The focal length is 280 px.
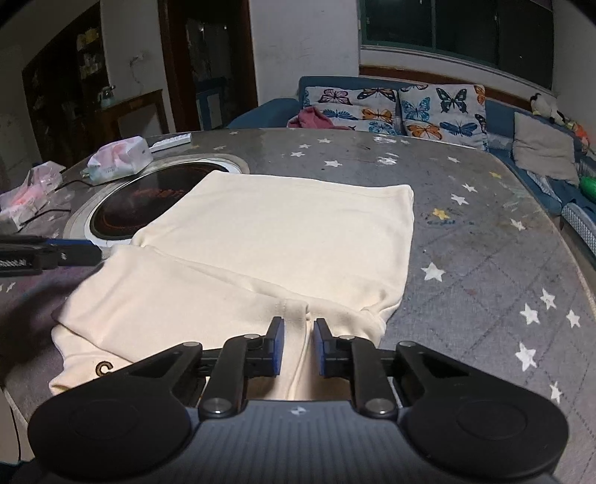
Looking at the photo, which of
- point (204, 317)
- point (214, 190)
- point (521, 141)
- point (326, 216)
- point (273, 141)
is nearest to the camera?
point (204, 317)

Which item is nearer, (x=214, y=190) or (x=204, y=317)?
(x=204, y=317)

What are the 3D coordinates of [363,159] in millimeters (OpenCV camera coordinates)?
(104, -158, 414)

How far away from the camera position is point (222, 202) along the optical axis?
31.2 centimetres

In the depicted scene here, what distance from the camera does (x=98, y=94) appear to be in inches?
70.53

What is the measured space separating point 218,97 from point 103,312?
3525mm

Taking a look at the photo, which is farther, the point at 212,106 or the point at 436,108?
the point at 212,106

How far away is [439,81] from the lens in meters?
1.597

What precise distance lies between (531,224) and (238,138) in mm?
560

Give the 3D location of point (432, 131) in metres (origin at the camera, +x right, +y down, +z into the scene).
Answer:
(0.828, -0.778, 1.431)

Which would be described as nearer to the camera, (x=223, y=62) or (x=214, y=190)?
(x=214, y=190)

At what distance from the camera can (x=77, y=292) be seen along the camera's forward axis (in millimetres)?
185

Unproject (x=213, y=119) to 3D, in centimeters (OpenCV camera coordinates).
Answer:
(-103.1, -168.7, 296.7)

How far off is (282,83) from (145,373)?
213.8 cm

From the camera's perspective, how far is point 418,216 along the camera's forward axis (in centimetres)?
28.1

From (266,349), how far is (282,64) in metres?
2.119

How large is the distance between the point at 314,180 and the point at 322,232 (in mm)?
110

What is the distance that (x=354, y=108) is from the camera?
1505 millimetres

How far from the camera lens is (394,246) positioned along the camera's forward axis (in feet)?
0.758

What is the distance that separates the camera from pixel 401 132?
152.9cm

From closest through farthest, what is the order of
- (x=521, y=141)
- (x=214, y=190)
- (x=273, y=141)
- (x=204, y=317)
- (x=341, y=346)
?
(x=341, y=346)
(x=204, y=317)
(x=214, y=190)
(x=273, y=141)
(x=521, y=141)

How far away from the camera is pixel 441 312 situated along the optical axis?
18.4 centimetres

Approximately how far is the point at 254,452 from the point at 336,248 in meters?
0.202
